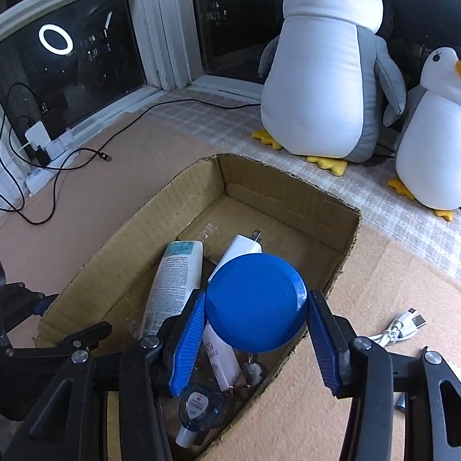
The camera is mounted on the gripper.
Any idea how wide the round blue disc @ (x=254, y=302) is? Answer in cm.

4.7

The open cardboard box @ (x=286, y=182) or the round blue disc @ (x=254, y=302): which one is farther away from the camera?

open cardboard box

